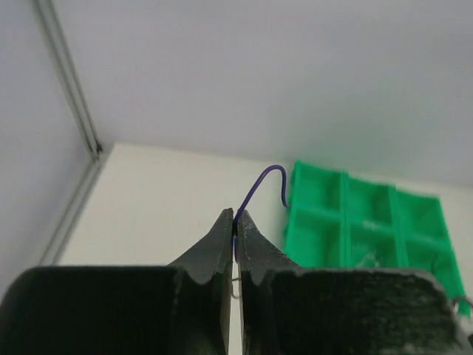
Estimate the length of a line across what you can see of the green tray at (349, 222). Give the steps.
Real span ~ 36.1 cm
Edge pixels: (289, 211), (452, 245)
Apparent span = sqrt((452 - 289)**2 + (245 - 211)**2) = 167 px
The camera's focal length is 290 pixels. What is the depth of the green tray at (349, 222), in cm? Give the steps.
Depth = focal length * real span / apparent span = 290 * 36.1 / 167 = 62.7 cm
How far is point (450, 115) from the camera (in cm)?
67.1
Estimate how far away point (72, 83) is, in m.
0.651
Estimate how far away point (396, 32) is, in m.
0.533
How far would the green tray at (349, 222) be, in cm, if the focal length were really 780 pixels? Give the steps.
Depth = focal length * real span / apparent span = 780 * 36.1 / 167 = 168.6 cm
